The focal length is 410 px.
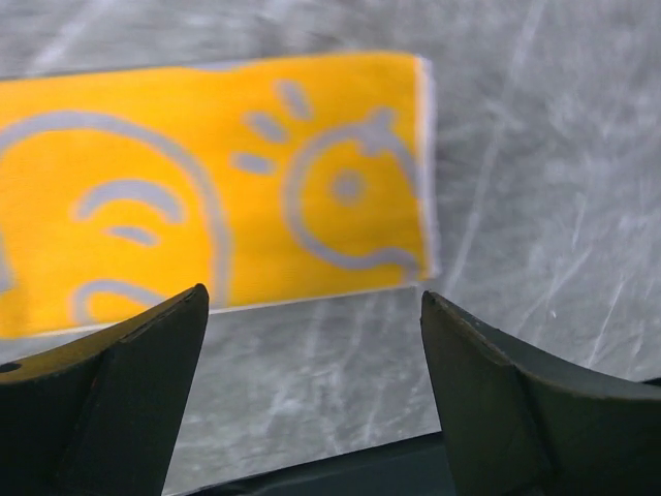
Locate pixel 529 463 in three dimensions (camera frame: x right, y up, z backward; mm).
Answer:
(35, -37, -69)

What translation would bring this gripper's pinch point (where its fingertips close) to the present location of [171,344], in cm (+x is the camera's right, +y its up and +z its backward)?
(-4.0, -1.0, 3.1)

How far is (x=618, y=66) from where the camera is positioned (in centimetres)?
24.6

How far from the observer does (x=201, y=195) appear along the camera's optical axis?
21.3cm

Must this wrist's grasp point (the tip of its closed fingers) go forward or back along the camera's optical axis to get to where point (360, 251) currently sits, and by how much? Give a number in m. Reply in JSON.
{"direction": "forward", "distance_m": 0.089}

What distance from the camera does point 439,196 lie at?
0.818 ft

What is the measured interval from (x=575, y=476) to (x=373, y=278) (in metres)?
0.187

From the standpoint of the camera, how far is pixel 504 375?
79mm

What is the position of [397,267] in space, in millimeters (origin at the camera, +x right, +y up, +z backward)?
(41, -10, -247)

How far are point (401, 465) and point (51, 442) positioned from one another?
27.6 centimetres

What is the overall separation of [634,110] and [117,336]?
1.022 ft

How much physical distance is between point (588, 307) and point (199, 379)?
272 mm

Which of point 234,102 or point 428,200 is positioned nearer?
point 234,102

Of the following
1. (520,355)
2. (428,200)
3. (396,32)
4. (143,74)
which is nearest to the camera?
(520,355)

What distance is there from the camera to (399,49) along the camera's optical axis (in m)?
0.224

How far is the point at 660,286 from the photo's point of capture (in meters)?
0.290

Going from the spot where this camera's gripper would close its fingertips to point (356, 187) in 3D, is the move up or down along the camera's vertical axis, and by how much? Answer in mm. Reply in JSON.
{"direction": "up", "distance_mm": 53}

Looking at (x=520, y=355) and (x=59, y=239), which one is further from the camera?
(x=59, y=239)

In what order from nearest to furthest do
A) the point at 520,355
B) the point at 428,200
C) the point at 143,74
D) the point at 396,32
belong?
1. the point at 520,355
2. the point at 143,74
3. the point at 396,32
4. the point at 428,200

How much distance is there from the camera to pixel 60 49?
201mm

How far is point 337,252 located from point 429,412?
0.468ft

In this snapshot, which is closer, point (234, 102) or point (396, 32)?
point (234, 102)

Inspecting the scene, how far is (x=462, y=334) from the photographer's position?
104 mm

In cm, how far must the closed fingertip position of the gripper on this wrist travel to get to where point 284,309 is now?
10.7

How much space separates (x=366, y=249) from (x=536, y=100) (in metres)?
0.138

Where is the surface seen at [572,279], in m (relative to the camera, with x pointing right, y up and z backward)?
(0.169, -0.020, -0.278)

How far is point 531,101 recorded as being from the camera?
24.3 cm
